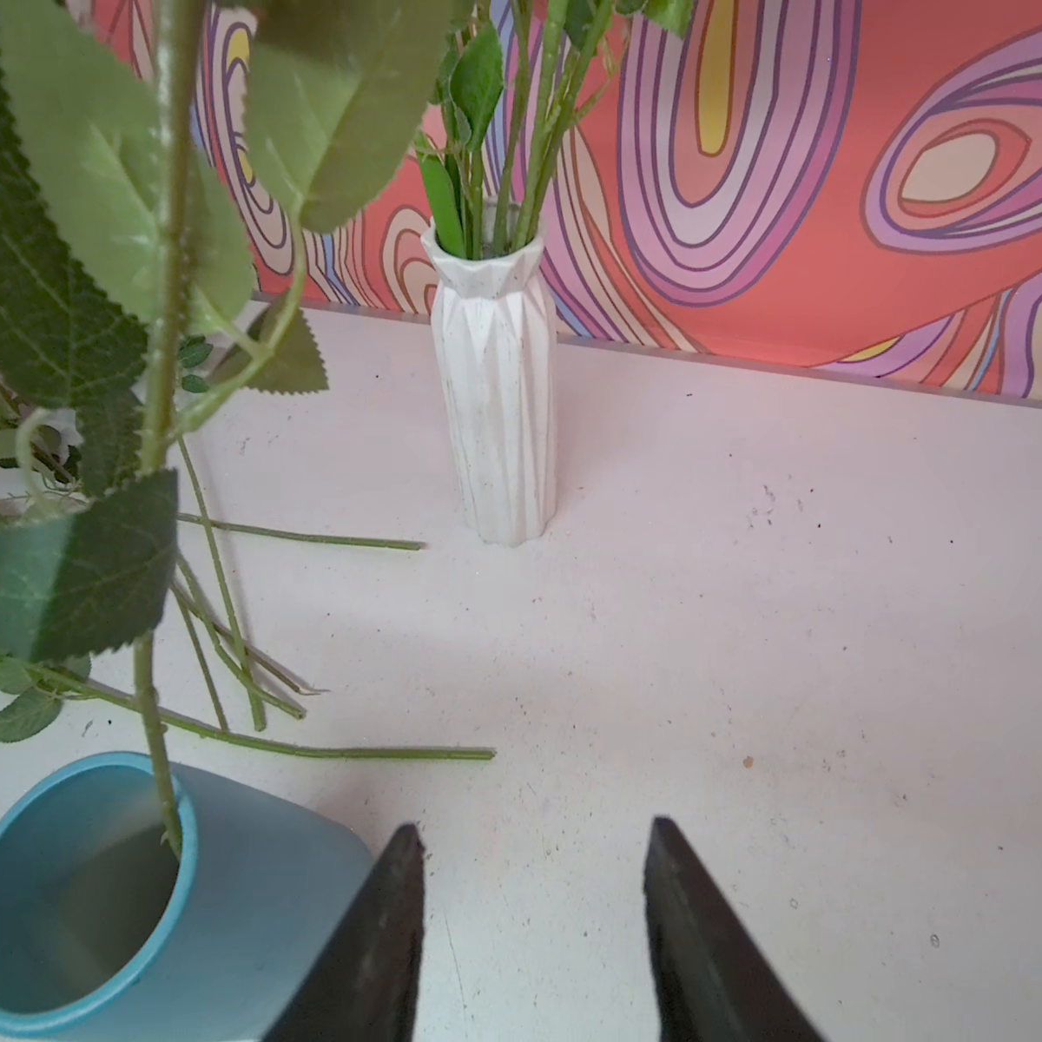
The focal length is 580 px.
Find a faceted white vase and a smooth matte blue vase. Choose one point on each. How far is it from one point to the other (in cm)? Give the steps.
Faceted white vase: pixel (491, 309), depth ≈ 34.2 cm
Smooth matte blue vase: pixel (69, 884), depth ≈ 21.4 cm
Offset in the image plane ≈ 28.1 cm
Depth offset = 34.2 - 21.4 = 12.8 cm
Distance = sqrt(offset in the image plane^2 + depth offset^2) = sqrt(28.1^2 + 12.8^2) = 30.9 cm
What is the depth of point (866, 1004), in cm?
32.5
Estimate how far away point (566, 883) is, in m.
0.36
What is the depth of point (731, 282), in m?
0.60
